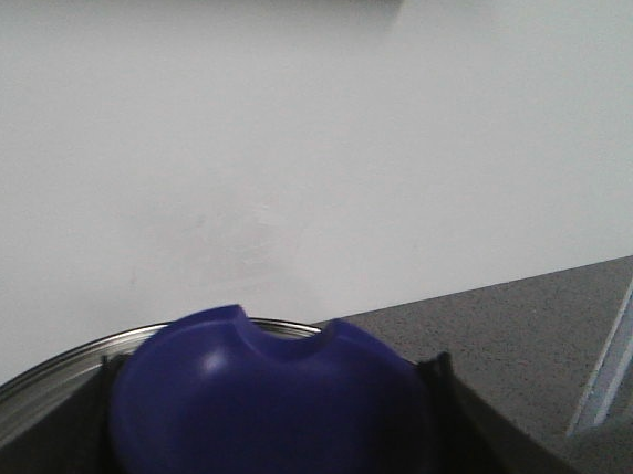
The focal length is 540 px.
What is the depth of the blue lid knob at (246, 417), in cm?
9.6
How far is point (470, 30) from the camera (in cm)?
39.9
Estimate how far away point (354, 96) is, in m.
0.382
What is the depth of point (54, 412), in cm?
8.8
